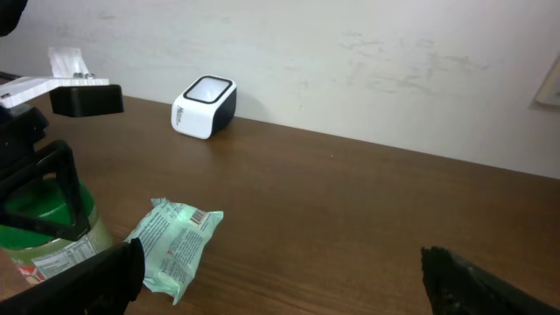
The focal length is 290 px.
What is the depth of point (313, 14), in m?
0.53
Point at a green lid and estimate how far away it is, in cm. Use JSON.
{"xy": [39, 202], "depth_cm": 20.5}
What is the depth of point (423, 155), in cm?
58.4
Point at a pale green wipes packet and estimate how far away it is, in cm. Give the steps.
Pixel: (173, 230)
Edges: (140, 222), (199, 259)
Size in pixels = √((199 − 140)² + (259 − 222)²) = 70 px
Physical size ≈ 6.6 cm
Depth = focal length × physical size ÷ size in pixels = 290 × 6.6 ÷ 70 = 27.3 cm
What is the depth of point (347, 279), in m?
0.30
